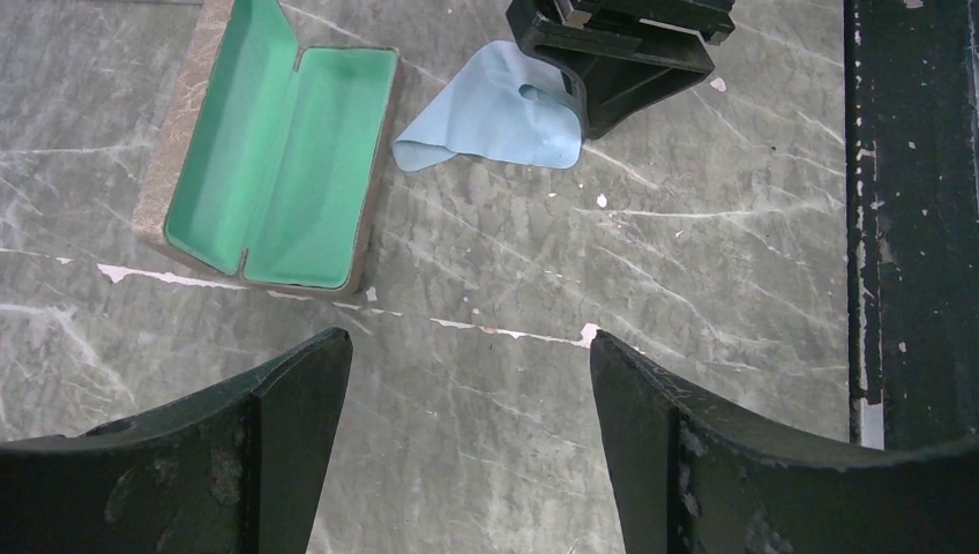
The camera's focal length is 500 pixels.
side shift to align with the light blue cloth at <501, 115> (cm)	1.2 right
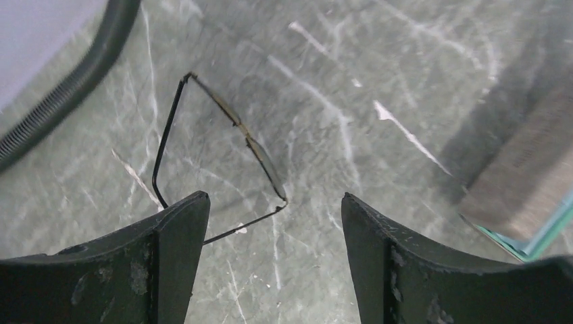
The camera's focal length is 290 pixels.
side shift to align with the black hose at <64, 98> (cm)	21.6 left
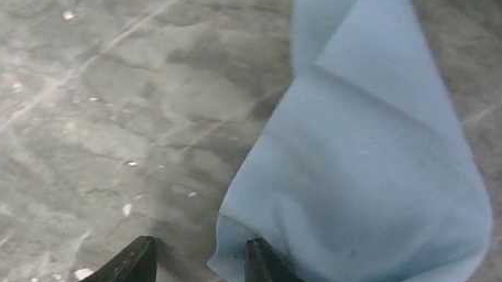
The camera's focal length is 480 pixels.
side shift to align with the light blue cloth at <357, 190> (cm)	4.6 right
